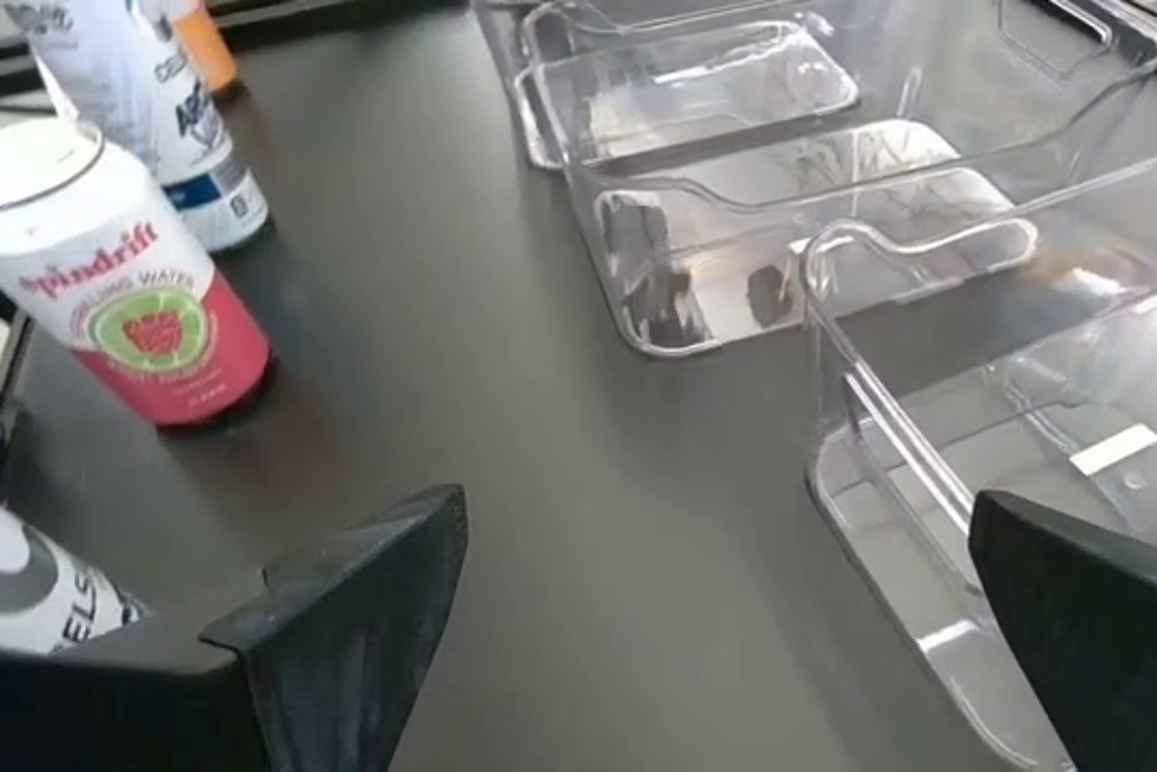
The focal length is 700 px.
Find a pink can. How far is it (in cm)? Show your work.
Pixel: (153, 279)
Opposite edges: (49, 331), (171, 204)
Size in the image = sqrt((171 - 49)**2 + (331 - 204)**2) = 176 px
Physical size ~ 6.6 cm
Depth = focal length * physical size / size in the image = 700 * 6.6 / 176 = 26.2 cm
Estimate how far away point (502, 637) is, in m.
0.26
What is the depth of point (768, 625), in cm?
25.1
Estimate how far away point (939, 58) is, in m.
0.40
